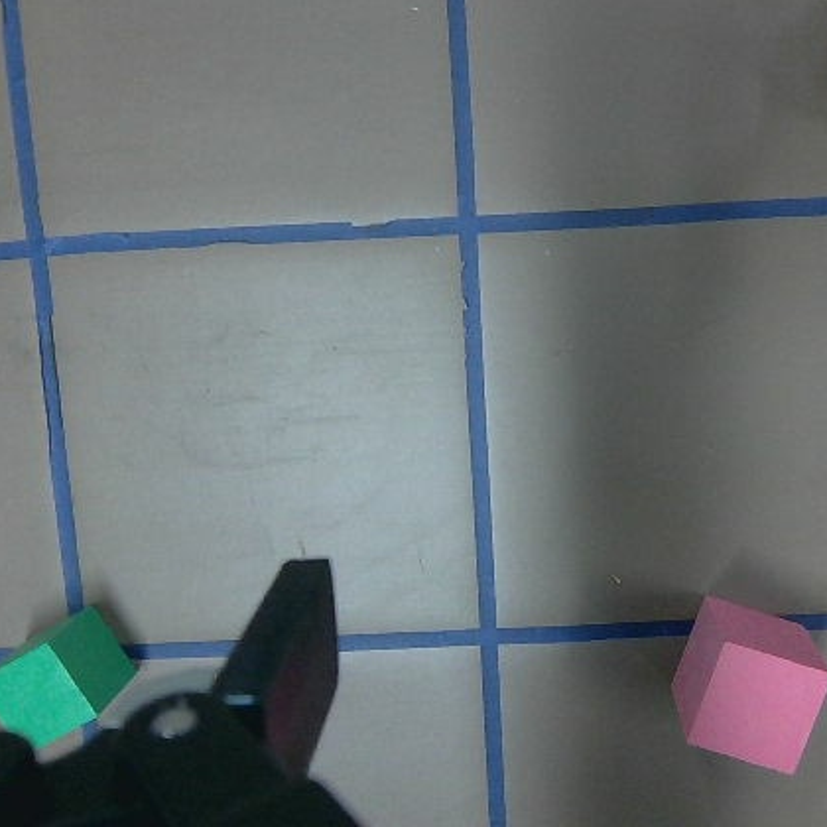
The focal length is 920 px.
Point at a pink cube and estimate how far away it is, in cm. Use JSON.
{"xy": [753, 680], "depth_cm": 47.0}
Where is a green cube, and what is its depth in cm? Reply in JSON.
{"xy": [52, 688], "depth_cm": 49.3}
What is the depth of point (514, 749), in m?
0.540
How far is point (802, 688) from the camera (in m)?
0.470
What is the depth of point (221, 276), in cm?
50.6
